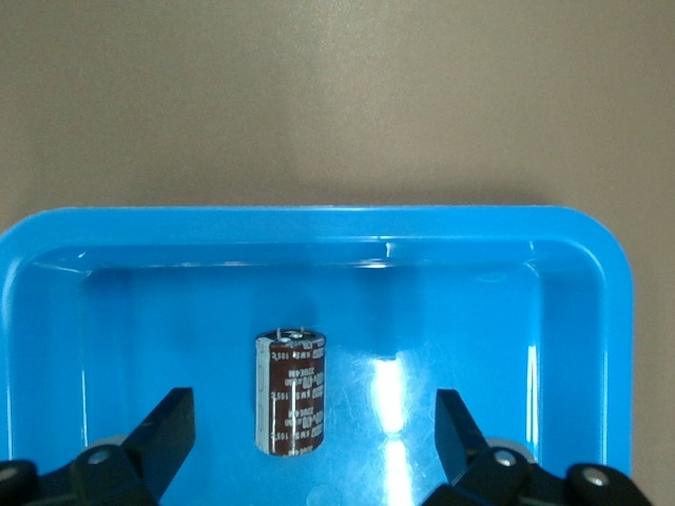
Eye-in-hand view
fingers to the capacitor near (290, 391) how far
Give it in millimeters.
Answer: The gap is 13 millimeters.
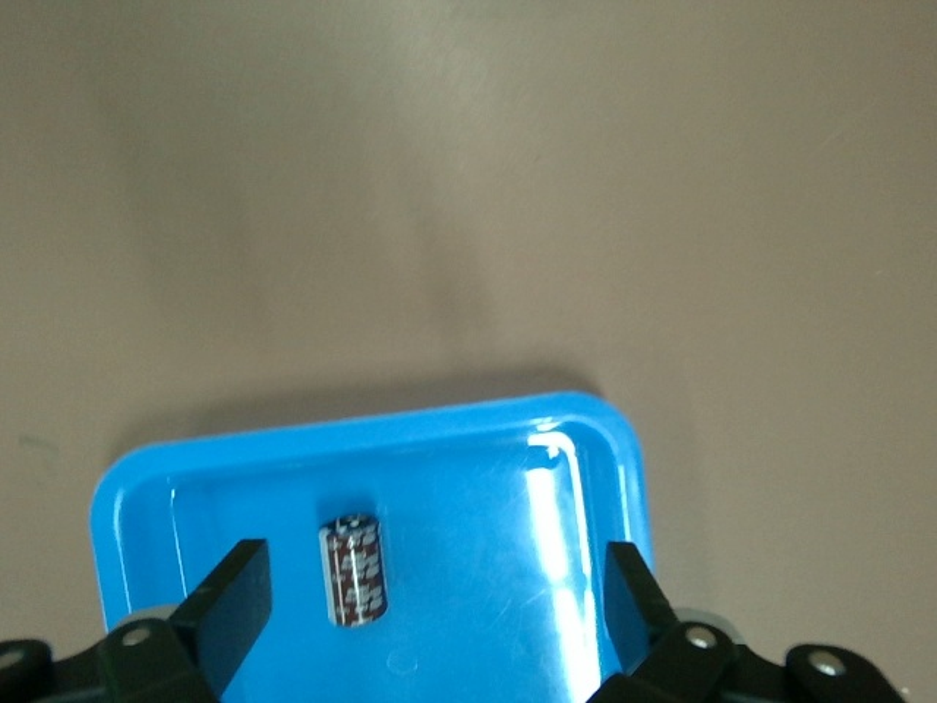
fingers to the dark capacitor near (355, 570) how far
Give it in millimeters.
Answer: The gap is 122 millimeters.
